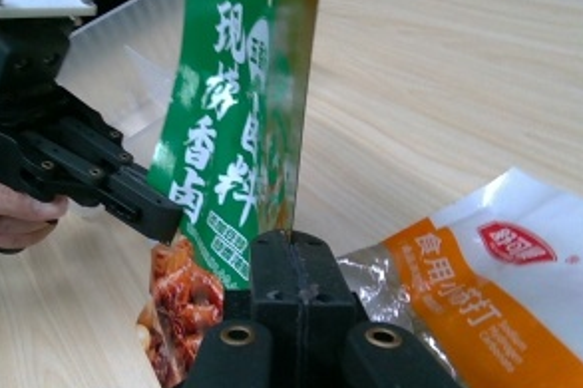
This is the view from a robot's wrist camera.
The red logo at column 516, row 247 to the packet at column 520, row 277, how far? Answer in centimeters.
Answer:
Around 2.9 cm
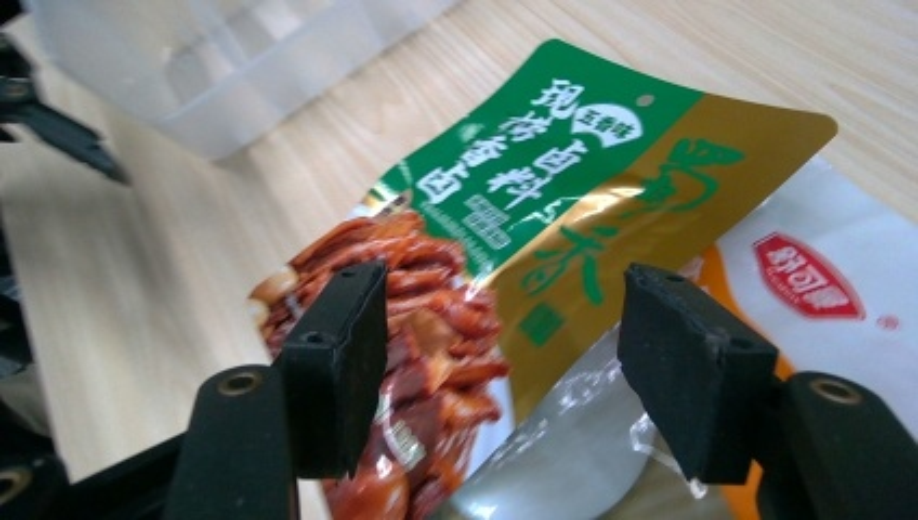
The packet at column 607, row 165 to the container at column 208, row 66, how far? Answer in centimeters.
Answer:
Around 29.2 cm
